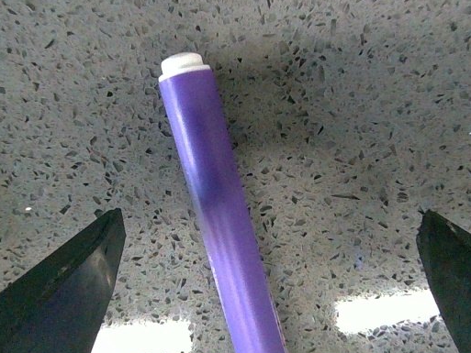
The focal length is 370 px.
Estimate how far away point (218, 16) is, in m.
0.109
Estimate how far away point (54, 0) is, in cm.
11.0
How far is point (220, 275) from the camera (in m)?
0.107
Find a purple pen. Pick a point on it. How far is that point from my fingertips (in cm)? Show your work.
Where the fingertips would meet: pixel (265, 225), depth ~ 10.2 cm
Purple pen: pixel (187, 81), depth ~ 9.8 cm
Ahead = object depth - fingertip depth = 9.8 - 10.2 = -0.4 cm
Right of the fingertips ~ -2.1 cm
Down from the fingertips ~ -3.9 cm
Distance = sqrt(ahead**2 + right**2 + down**2) = sqrt((-0.4)**2 + (-2.1)**2 + (-3.9)**2) = 4.4 cm
